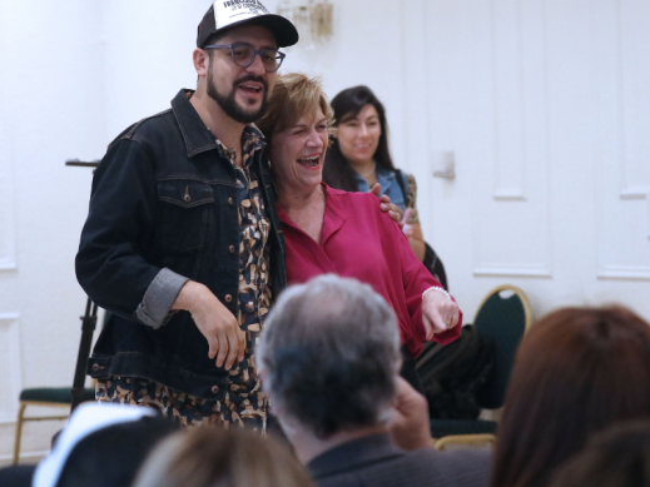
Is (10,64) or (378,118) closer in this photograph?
(378,118)

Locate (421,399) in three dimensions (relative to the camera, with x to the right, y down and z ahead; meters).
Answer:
(0.16, 0.26, 2.75)

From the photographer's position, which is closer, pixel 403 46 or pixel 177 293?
pixel 177 293

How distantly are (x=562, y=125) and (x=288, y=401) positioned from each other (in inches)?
235

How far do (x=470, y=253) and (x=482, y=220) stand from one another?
195 millimetres

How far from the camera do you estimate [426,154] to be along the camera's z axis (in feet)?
30.0

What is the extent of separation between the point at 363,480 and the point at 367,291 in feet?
1.13

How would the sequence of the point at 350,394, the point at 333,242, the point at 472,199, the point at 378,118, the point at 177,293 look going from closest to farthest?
the point at 350,394
the point at 177,293
the point at 333,242
the point at 378,118
the point at 472,199

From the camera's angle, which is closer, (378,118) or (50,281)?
(378,118)

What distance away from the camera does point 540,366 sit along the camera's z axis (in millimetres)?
2039

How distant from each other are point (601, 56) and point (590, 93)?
20 cm

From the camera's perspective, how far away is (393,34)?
9.18 m

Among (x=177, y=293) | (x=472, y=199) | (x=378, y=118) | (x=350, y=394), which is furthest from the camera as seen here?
(x=472, y=199)

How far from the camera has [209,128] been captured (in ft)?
13.4

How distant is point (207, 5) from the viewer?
31.2ft

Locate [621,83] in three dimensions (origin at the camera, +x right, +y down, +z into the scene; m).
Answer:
(1.38, -0.74, 7.80)

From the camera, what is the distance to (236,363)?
385 cm

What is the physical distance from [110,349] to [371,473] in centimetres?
164

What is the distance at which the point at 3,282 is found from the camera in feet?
29.8

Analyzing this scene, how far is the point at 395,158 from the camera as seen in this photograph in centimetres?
935

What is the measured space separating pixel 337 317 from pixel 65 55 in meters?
7.21

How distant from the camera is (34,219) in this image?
920cm

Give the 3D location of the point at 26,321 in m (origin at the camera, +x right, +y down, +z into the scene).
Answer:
(-1.63, 0.43, 9.20)
